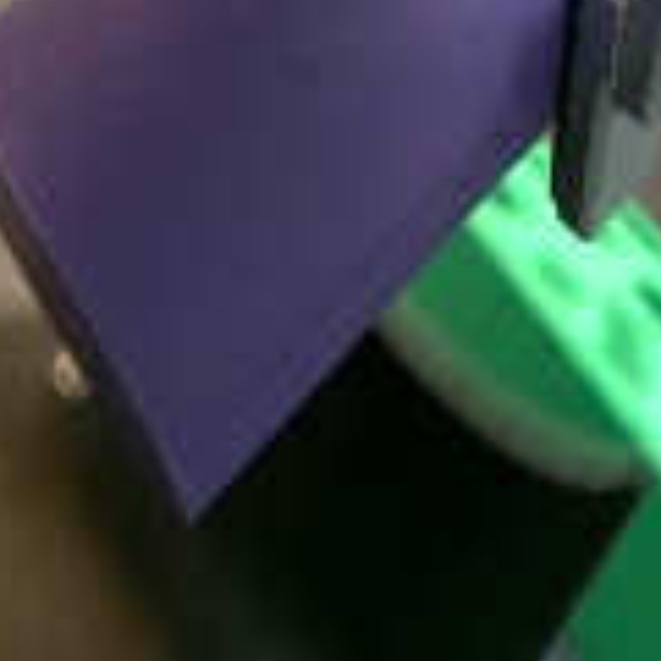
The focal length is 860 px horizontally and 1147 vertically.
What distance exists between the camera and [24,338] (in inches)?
7.65

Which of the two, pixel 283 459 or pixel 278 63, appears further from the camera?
pixel 283 459

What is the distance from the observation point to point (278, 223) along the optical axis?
0.100 metres

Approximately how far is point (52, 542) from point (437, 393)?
73 millimetres

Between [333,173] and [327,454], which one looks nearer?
[333,173]

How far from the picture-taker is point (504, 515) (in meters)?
0.158

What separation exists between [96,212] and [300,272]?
23 mm

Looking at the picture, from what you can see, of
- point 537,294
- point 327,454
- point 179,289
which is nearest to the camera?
point 179,289

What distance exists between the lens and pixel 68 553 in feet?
0.538

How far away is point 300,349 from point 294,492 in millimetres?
84

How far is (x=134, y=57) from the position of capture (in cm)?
9.8

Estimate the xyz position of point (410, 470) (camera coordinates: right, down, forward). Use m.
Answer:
(0.016, 0.020, 0.170)

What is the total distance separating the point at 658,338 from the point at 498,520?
0.579 feet

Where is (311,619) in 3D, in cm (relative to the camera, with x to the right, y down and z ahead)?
(-0.3, 4.4, 18.3)

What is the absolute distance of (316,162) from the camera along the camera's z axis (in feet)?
0.331

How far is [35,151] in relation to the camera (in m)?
0.094

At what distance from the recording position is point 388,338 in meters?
0.173

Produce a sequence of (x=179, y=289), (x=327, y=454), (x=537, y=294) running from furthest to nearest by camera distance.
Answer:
1. (x=537, y=294)
2. (x=327, y=454)
3. (x=179, y=289)

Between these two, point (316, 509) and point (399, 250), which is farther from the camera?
point (316, 509)

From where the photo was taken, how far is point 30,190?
0.303ft

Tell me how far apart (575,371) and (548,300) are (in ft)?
0.073

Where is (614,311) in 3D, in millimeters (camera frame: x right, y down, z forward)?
(102, -5, 300)
